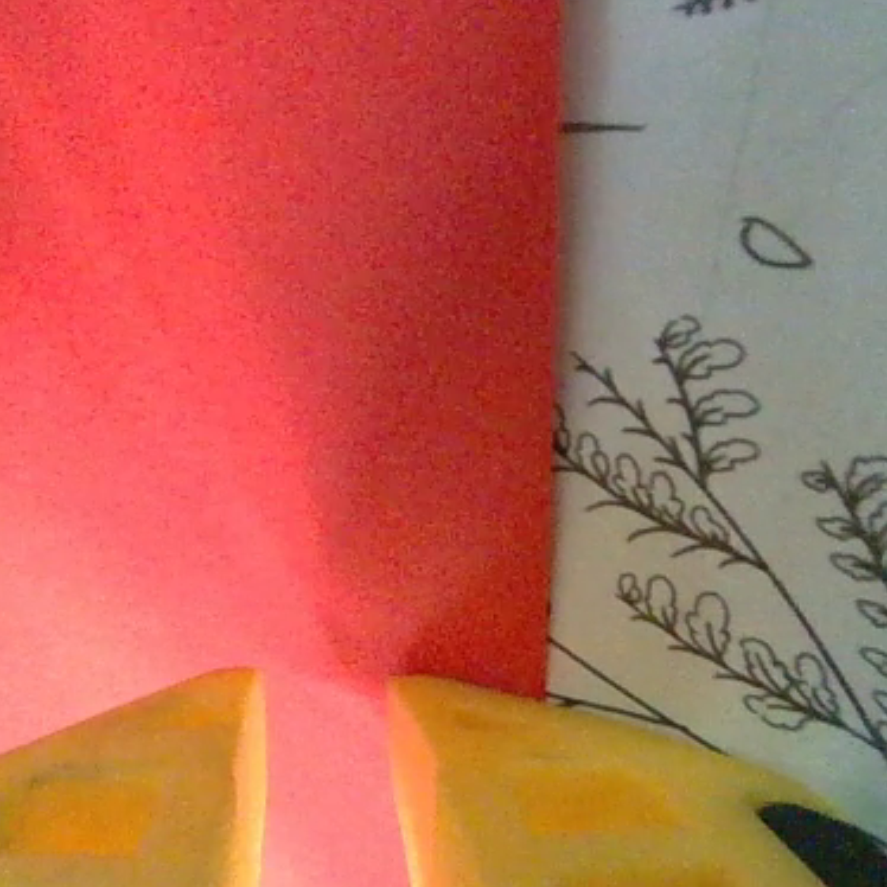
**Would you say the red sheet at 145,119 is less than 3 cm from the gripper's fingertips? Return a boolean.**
False

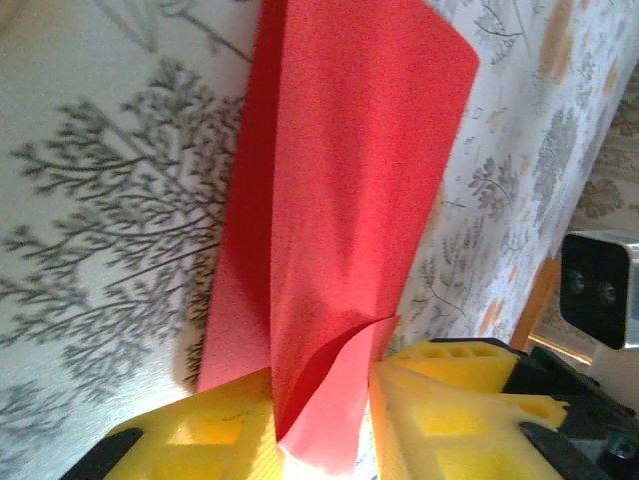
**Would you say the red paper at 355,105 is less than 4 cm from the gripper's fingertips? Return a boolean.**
False

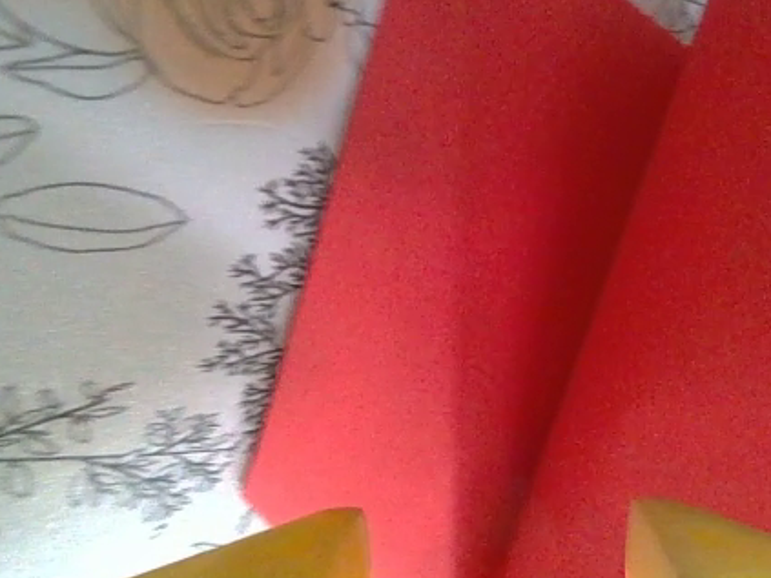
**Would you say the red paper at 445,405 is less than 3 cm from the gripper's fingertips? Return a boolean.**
False

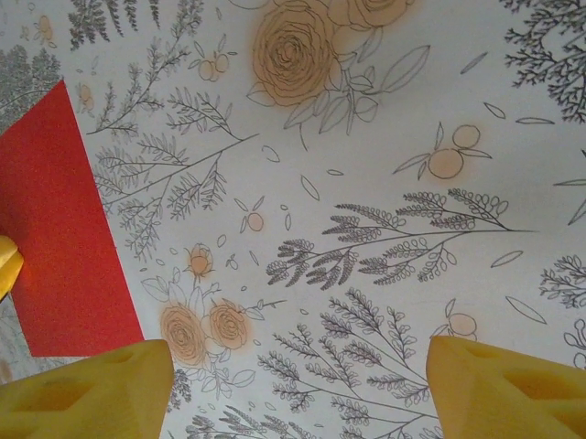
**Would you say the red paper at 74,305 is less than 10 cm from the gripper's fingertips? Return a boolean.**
False

